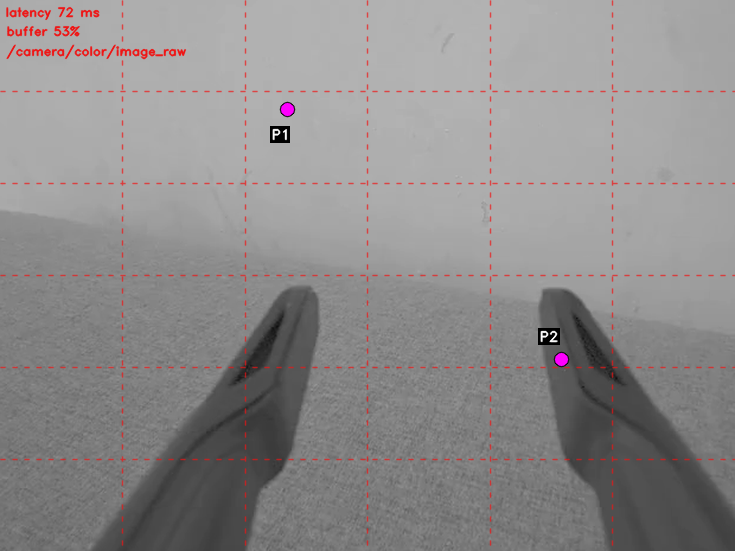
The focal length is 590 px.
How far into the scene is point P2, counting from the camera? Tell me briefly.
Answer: About 9.0 centimetres.
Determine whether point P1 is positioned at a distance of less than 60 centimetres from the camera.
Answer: yes
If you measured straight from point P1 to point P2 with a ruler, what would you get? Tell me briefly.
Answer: About 42.5 centimetres, straight-line.
